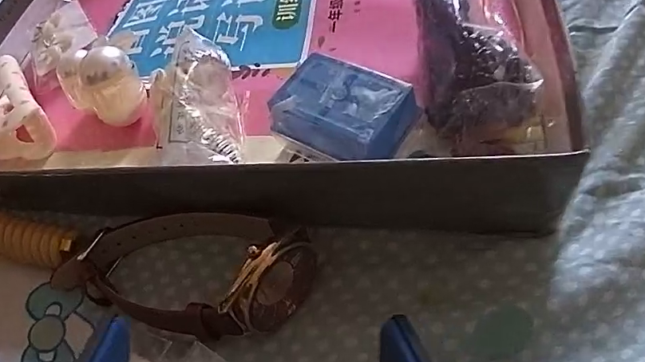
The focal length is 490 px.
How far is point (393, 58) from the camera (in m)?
0.19
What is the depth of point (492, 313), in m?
0.12
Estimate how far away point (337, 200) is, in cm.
14.0
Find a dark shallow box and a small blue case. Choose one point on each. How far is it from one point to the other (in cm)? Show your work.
Dark shallow box: at (522, 190), depth ≈ 11.8 cm
Small blue case: at (345, 111), depth ≈ 14.8 cm
Difference in the image plane ≈ 5.1 cm
Depth difference = 14.8 − 11.8 = 3.0 cm
Distance = √(difference in the image plane² + depth difference²) = √(5.1² + 3.0²) = 5.9 cm
